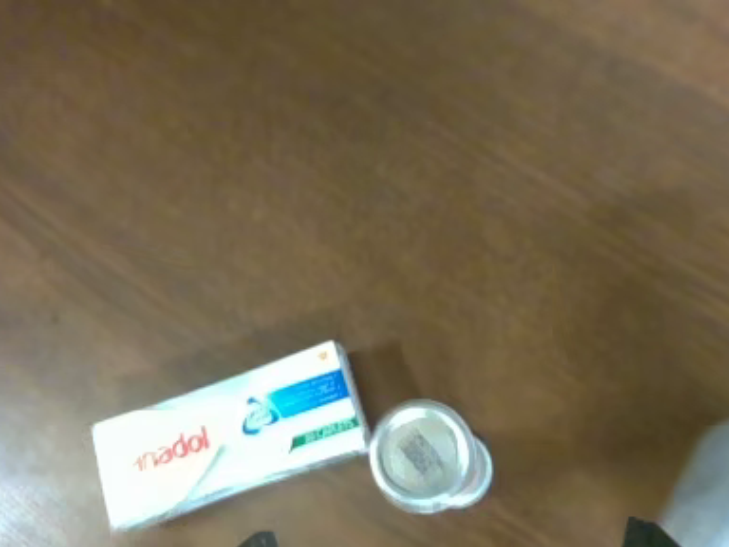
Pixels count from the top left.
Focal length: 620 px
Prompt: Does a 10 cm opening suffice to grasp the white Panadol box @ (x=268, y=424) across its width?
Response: Yes

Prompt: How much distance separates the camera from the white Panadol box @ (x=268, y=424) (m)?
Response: The depth is 0.276 m.

